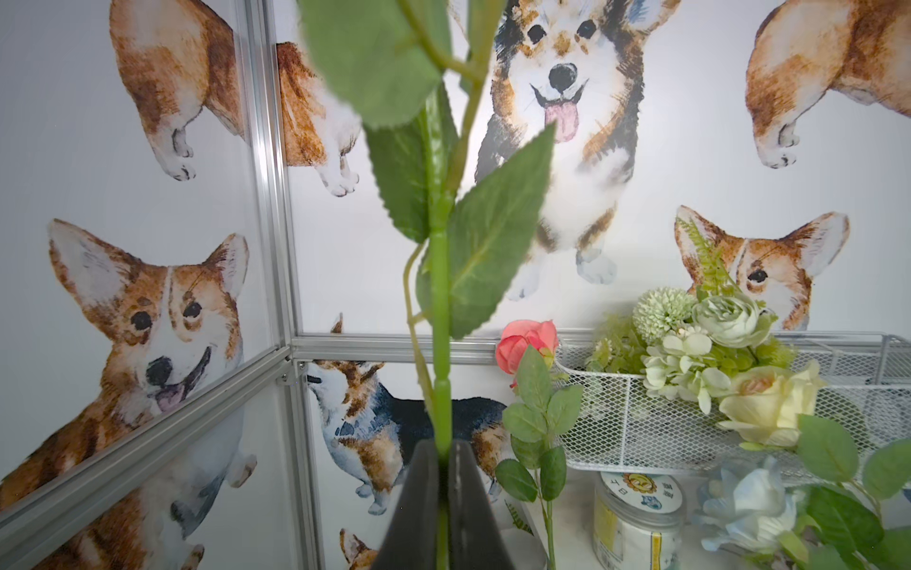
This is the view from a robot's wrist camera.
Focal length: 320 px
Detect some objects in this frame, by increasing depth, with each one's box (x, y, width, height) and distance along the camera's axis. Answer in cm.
- light blue artificial flower: [693, 456, 109, 97], 25.5 cm
- yellow artificial rose: [718, 360, 108, 87], 25.6 cm
- white artificial flower: [692, 292, 83, 56], 27.5 cm
- white artificial flower: [643, 326, 89, 89], 29.4 cm
- glass jar with lid: [593, 472, 93, 98], 30.9 cm
- white artificial flower: [632, 287, 64, 57], 33.1 cm
- pink artificial rose: [496, 320, 62, 55], 36.1 cm

